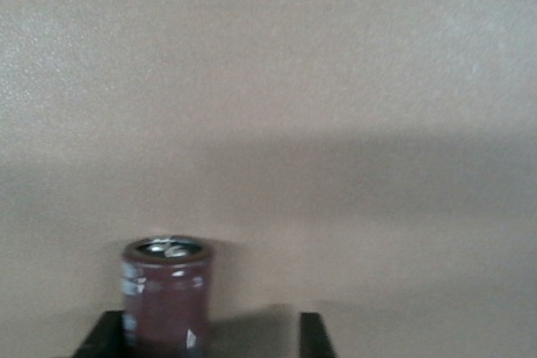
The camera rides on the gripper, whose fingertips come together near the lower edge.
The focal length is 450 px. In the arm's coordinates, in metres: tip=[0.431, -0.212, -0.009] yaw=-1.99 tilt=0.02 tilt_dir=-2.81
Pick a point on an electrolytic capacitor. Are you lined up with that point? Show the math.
Electrolytic capacitor: at (166, 355)
Spot straight below the gripper: (210, 348)
Gap right in the image ≈ -0.012 m
Gap up in the image ≈ 0.013 m
Image right, in the arm's axes = (cos(yaw), sin(yaw)) = (cos(-1.99), sin(-1.99)) = (-0.407, -0.913)
Image up, in the arm's axes = (-sin(yaw), cos(yaw)) = (0.913, -0.407)
Move = gap right × image right + gap up × image up = -0.012 × (-0.407, -0.913) + 0.013 × (0.913, -0.407) = (0.017, 0.006) m
New position = tip + move = (0.431, -0.212) + (0.017, 0.006) = (0.448, -0.206) m
Distance to move = √(0.017² + 0.006²) = 0.018 m
Lined up (within 0.02 m)? 0.018 < 0.02, so yes
